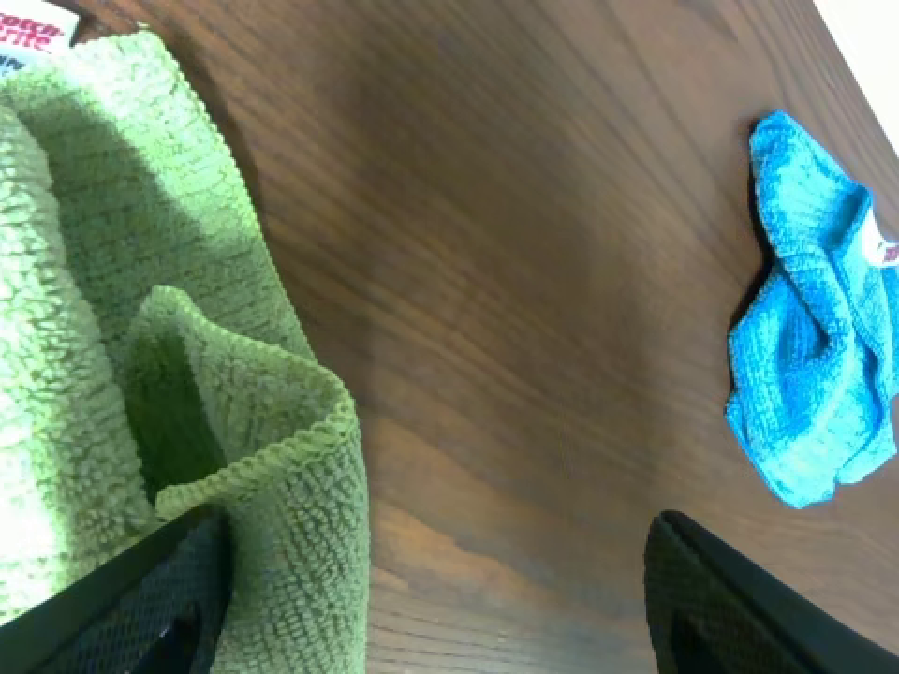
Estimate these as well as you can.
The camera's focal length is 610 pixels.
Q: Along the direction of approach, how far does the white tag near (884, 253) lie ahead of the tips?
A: 9.0 in
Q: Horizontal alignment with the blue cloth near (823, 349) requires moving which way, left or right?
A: right
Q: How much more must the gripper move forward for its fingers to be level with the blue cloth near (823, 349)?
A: 7.4 in
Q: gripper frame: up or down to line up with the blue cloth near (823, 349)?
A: down
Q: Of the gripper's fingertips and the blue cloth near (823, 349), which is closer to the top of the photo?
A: the blue cloth near (823, 349)
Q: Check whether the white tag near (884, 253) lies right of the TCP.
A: yes
